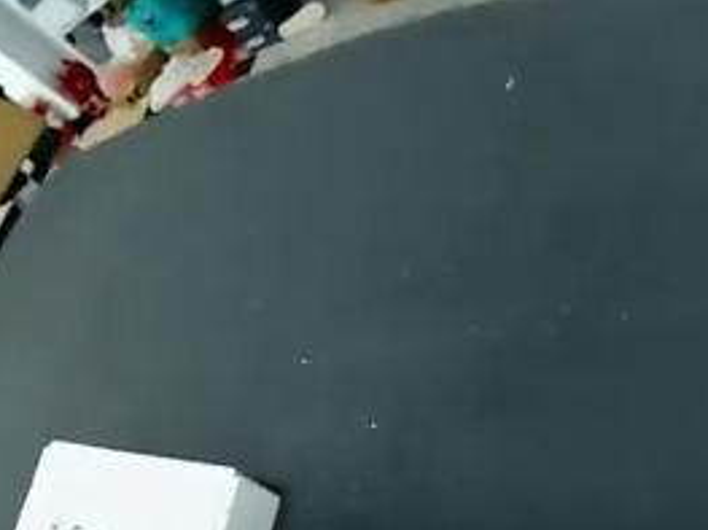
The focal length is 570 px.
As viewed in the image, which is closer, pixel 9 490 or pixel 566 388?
pixel 566 388

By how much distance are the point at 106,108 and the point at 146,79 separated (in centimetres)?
68.3

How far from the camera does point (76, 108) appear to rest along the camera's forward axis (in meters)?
3.31

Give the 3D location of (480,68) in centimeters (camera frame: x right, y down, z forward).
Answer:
(10.5, -16.0, 43.0)

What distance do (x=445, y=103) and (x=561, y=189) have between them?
0.446 ft

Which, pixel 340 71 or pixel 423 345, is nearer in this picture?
pixel 423 345

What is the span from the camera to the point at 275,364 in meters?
0.36

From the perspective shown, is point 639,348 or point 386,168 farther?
point 386,168

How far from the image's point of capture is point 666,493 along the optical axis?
0.20m

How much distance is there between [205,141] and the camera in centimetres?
59.7

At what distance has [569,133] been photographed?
0.35m

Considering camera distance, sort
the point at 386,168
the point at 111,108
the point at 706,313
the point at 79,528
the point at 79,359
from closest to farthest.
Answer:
1. the point at 706,313
2. the point at 79,528
3. the point at 386,168
4. the point at 79,359
5. the point at 111,108

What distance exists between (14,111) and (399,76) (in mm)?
1270

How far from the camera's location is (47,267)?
25.78 inches

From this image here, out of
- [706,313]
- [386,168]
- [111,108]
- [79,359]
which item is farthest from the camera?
[111,108]

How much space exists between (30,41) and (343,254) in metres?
3.65

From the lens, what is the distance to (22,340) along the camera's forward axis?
22.86 inches

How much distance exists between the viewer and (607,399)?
24.4 centimetres

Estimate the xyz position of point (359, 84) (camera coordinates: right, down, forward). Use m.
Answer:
(0.010, -0.166, 0.501)

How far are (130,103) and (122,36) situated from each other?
0.57m

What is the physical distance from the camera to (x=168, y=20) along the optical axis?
8.119 feet

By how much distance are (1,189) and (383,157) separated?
1.21 m

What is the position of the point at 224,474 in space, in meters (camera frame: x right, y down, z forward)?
(-0.066, 0.109, 0.274)
